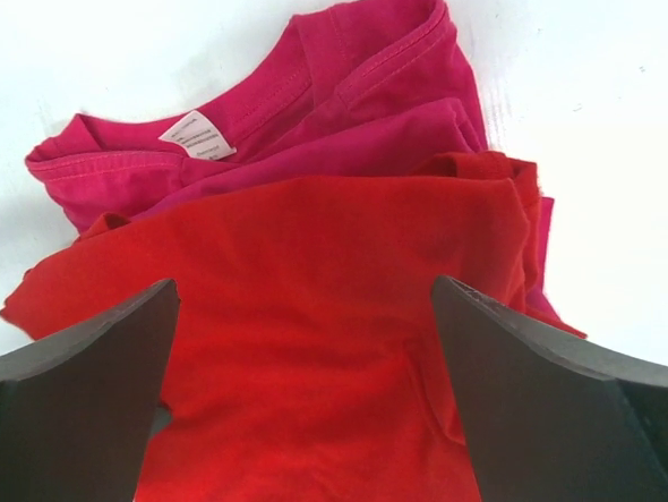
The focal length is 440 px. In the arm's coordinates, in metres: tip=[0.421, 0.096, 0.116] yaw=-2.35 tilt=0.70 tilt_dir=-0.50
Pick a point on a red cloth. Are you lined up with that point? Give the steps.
Red cloth: at (308, 393)
Going straight down, the gripper lands at: (324, 261)
Error right in the image ≈ -0.011 m
Error up in the image ≈ -0.074 m
Image right, in the arm's axes = (cos(yaw), sin(yaw)) = (cos(-2.35), sin(-2.35)) = (-0.703, -0.711)
Image up, in the arm's axes = (-sin(yaw), cos(yaw)) = (0.711, -0.703)
Move = error right × image right + error up × image up = -0.011 × (-0.703, -0.711) + (-0.074) × (0.711, -0.703) = (-0.045, 0.060) m
New position = tip + move = (0.421, 0.096) + (-0.045, 0.060) = (0.376, 0.156) m
Length of the move = √((-0.045)² + 0.060²) = 0.075 m
Lined up (within 0.02 m)? 0.075 ≥ 0.02, so no
